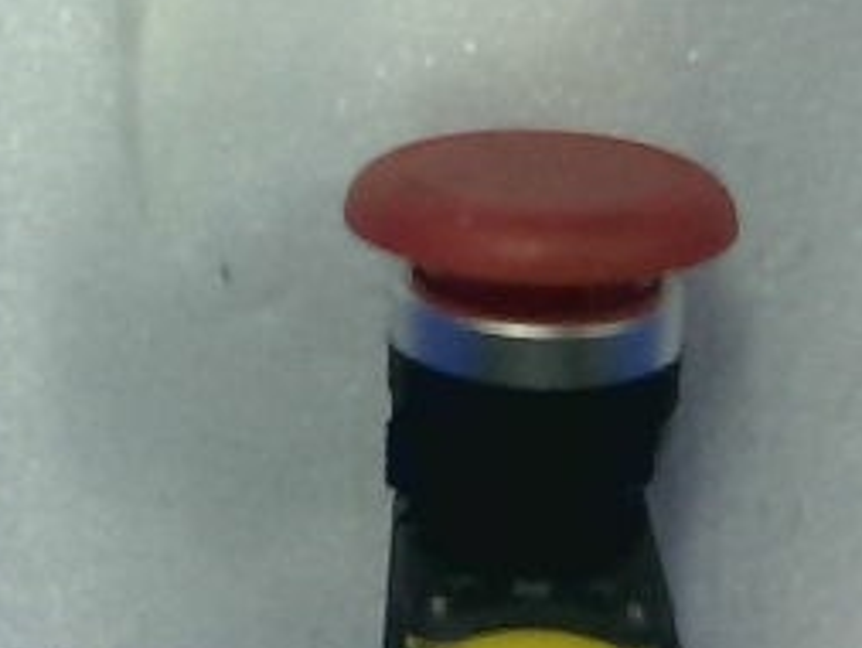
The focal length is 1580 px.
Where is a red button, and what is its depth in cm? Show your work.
Pixel: (540, 226)
Edge pixels: (349, 225), (734, 225)
Apparent size = 734 - 349 = 385 px
True size ≈ 3.6 cm
Distance from the camera = focal length · true size / apparent size = 1580 · 3.6 / 385 = 14.8 cm
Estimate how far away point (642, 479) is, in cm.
15.3
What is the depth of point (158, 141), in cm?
17.4
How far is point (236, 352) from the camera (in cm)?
17.8
